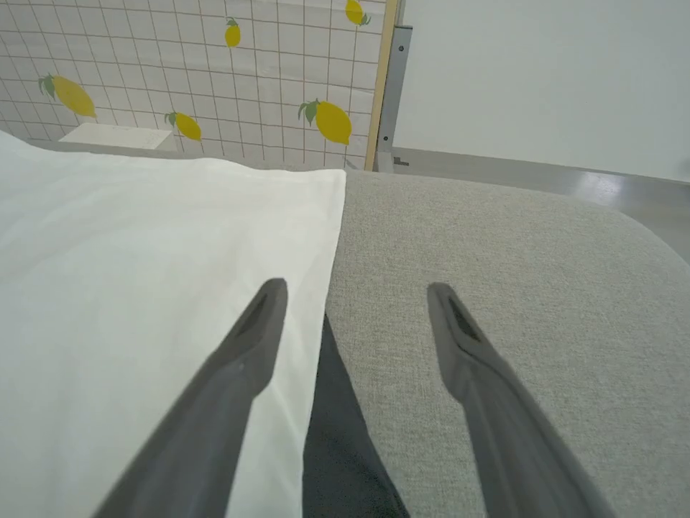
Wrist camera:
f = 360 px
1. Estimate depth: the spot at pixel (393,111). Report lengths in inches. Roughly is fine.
roughly 36in
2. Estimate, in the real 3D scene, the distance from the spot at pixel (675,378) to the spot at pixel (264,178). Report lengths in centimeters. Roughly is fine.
roughly 31cm
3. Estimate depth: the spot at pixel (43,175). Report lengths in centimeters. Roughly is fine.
roughly 27cm
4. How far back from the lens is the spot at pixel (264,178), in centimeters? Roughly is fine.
roughly 30cm
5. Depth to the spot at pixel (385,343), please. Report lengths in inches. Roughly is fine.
roughly 7in
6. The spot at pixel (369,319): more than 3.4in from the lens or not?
yes
